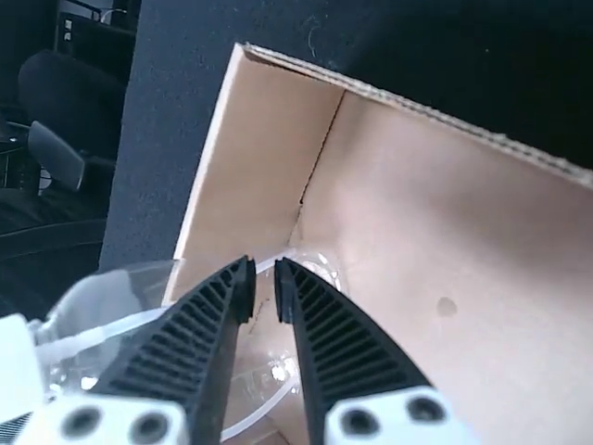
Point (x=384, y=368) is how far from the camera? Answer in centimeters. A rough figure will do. 9
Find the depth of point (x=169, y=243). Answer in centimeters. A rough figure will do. 25
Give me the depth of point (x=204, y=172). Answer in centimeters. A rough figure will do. 14
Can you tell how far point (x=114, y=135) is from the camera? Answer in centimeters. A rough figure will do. 62
